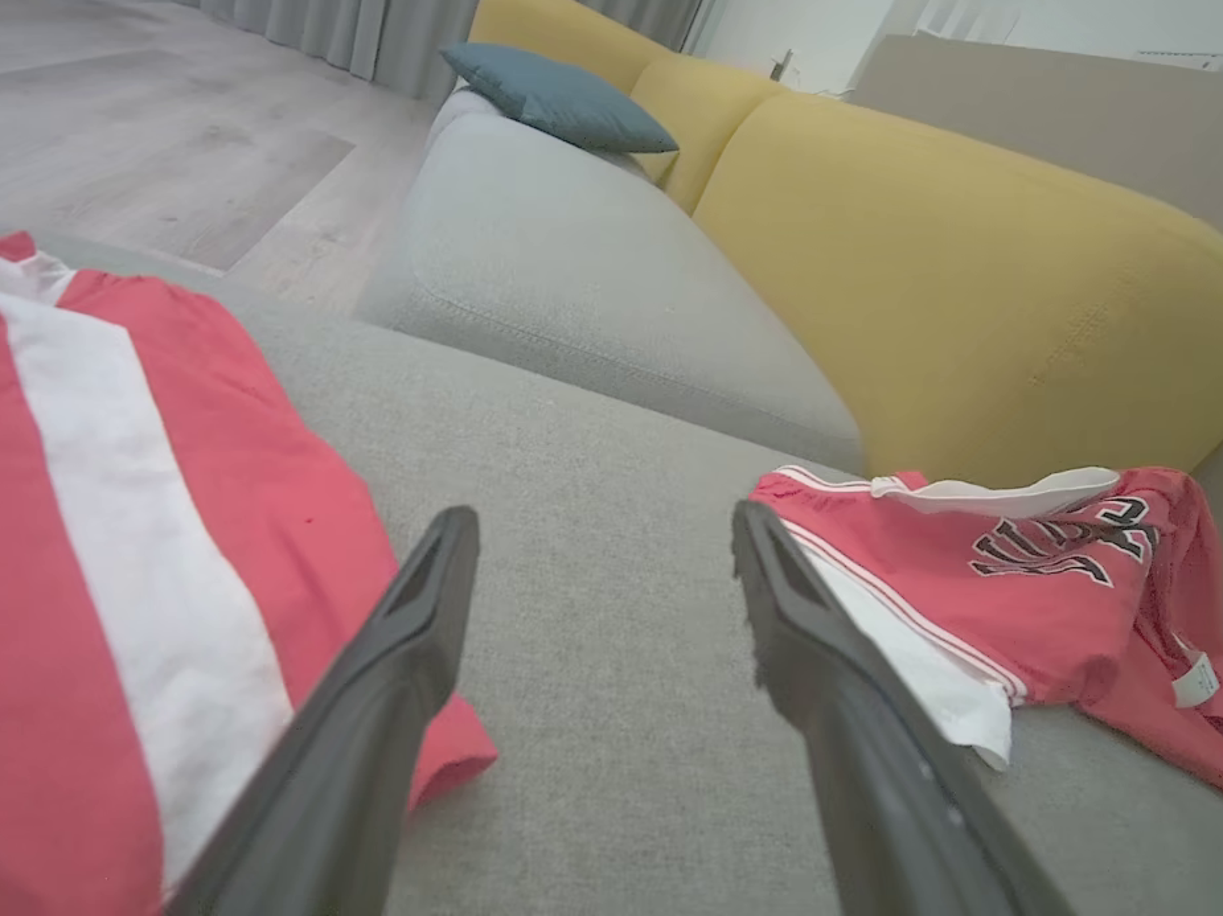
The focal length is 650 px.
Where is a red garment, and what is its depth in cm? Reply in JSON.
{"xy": [1050, 580], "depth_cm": 34.8}
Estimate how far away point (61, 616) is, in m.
0.147
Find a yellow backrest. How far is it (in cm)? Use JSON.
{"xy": [1031, 319], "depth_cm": 64.3}
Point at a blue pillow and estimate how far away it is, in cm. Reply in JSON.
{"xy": [544, 91], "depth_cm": 149.8}
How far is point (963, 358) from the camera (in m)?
0.702
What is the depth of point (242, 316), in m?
0.345
